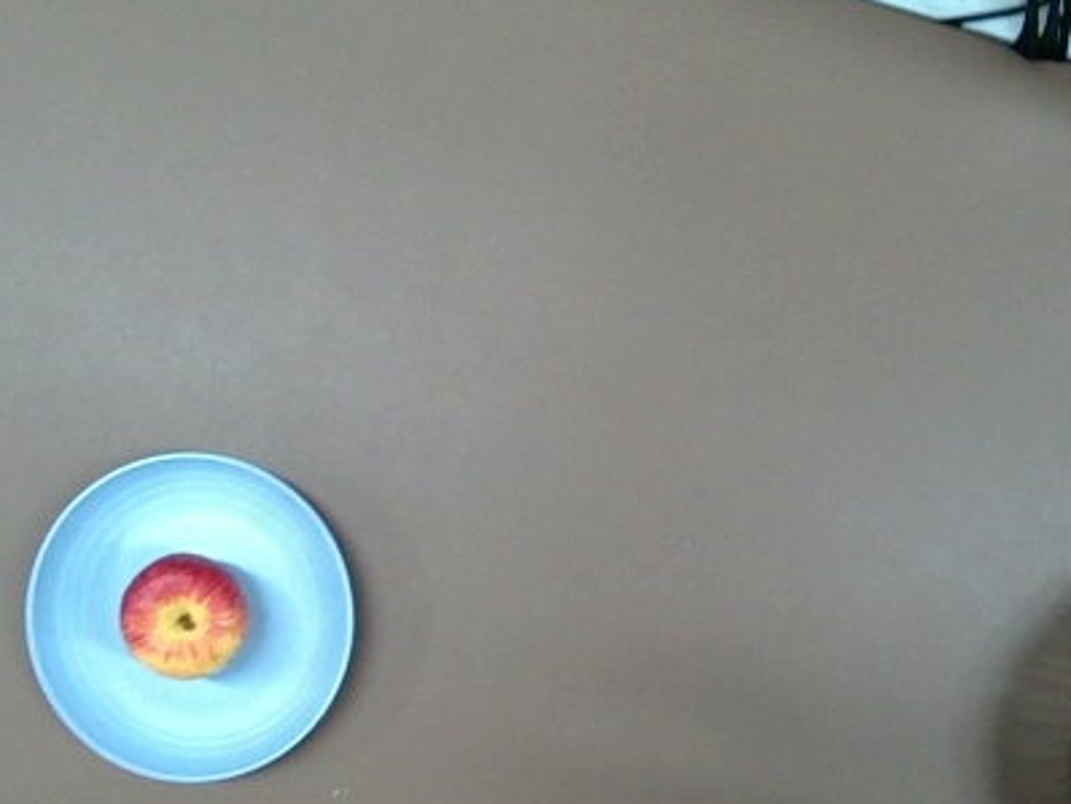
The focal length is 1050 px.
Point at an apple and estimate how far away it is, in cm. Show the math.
Pixel: (181, 611)
Edge pixels: (122, 617), (248, 617)
Size in pixels = 248 − 122 = 126 px
Actual size ≈ 6.9 cm
Depth = focal length × actual size ÷ size in pixels = 1050 × 6.9 ÷ 126 = 57.5 cm
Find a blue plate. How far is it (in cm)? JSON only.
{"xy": [286, 705], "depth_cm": 63.6}
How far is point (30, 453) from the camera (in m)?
0.655
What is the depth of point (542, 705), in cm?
64.8
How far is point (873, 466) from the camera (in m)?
0.639
